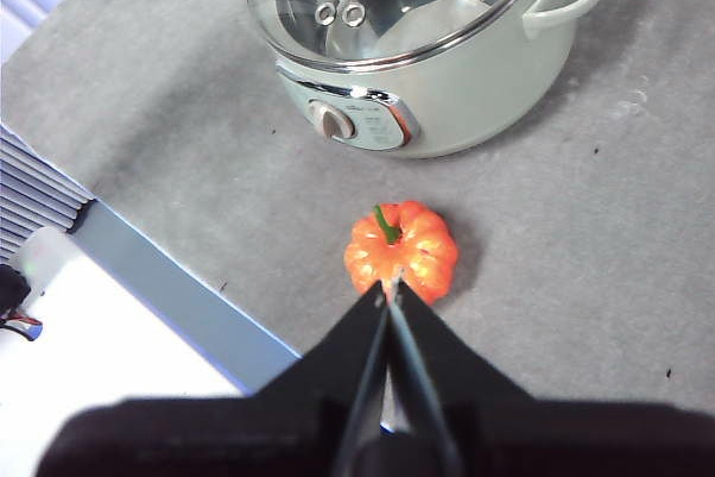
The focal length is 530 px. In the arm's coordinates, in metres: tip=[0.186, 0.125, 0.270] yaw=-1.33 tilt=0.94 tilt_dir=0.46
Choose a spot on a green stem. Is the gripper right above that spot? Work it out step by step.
Green stem: pixel (392, 232)
Going straight down, the gripper lands at: (497, 428)
Offset right in the image ≈ -0.057 m
Offset up in the image ≈ 0.121 m
Image right, in the arm's axes = (cos(yaw), sin(yaw)) = (cos(-1.33), sin(-1.33)) = (0.238, -0.971)
Image up, in the arm's axes = (-sin(yaw), cos(yaw)) = (0.971, 0.238)
Move = offset right * image right + offset up * image up = -0.057 * (0.238, -0.971) + 0.121 * (0.971, 0.238) = (0.104, 0.084) m
Goal = tip + move = (0.186, 0.125) + (0.104, 0.084) = (0.290, 0.209) m
Distance to move = sqrt(0.104^2 + 0.084^2) = 0.134 m
Lined up (within 0.02 m)? 0.134 >= 0.02, so no
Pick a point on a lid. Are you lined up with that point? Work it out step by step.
Lid: pixel (341, 1)
Going straight down, the gripper lands at: (497, 428)
Offset right in the image ≈ -0.104 m
Offset up in the image ≈ 0.360 m
Image right, in the arm's axes = (cos(yaw), sin(yaw)) = (cos(-1.33), sin(-1.33)) = (0.238, -0.971)
Image up, in the arm's axes = (-sin(yaw), cos(yaw)) = (0.971, 0.238)
Move = offset right * image right + offset up * image up = -0.104 * (0.238, -0.971) + 0.360 * (0.971, 0.238) = (0.325, 0.187) m
Goal = tip + move = (0.186, 0.125) + (0.325, 0.187) = (0.511, 0.312) m
Distance to move = sqrt(0.325^2 + 0.187^2) = 0.375 m
Lined up (within 0.02 m)? 0.375 >= 0.02, so no
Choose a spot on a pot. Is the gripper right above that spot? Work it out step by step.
Pot: pixel (418, 25)
Going straight down, the gripper lands at: (497, 428)
Offset right in the image ≈ -0.039 m
Offset up in the image ≈ 0.352 m
Image right, in the arm's axes = (cos(yaw), sin(yaw)) = (cos(-1.33), sin(-1.33)) = (0.238, -0.971)
Image up, in the arm's axes = (-sin(yaw), cos(yaw)) = (0.971, 0.238)
Move = offset right * image right + offset up * image up = -0.039 * (0.238, -0.971) + 0.352 * (0.971, 0.238) = (0.333, 0.122) m
Goal = tip + move = (0.186, 0.125) + (0.333, 0.122) = (0.519, 0.247) m
Distance to move = sqrt(0.333^2 + 0.122^2) = 0.355 m
Lined up (within 0.02 m)? 0.355 >= 0.02, so no
